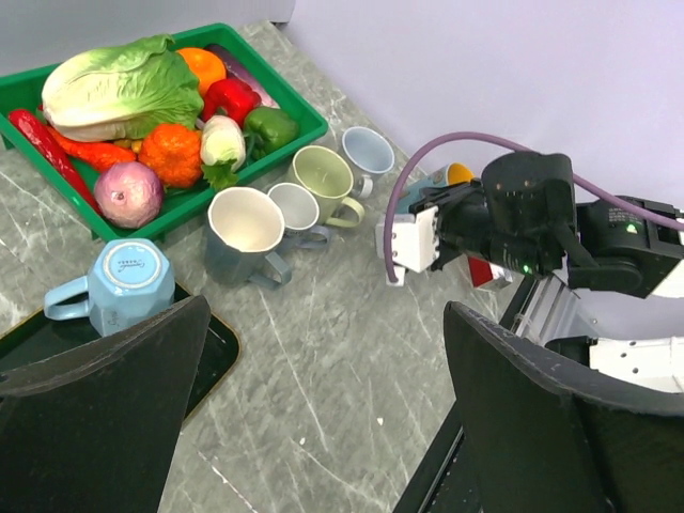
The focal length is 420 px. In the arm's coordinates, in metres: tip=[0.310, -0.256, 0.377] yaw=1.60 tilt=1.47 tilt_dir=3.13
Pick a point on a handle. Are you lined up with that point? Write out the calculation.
Handle: pixel (58, 312)
Going straight down, the gripper lands at: (194, 449)
Error right in the image ~ -0.156 m
Error up in the image ~ 0.107 m
Image right, in the arm's axes = (cos(yaw), sin(yaw)) = (cos(1.60), sin(1.60)) = (-0.029, 1.000)
Image up, in the arm's axes = (-sin(yaw), cos(yaw)) = (-1.000, -0.029)
Move = error right * image right + error up * image up = -0.156 * (-0.029, 1.000) + 0.107 * (-1.000, -0.029) = (-0.102, -0.159) m
Target = tip + move = (0.310, -0.256) + (-0.102, -0.159) = (0.208, -0.415) m
Length of the move = sqrt((-0.102)**2 + (-0.159)**2) = 0.189 m
Lined up (within 0.02 m)? 0.189 >= 0.02, so no
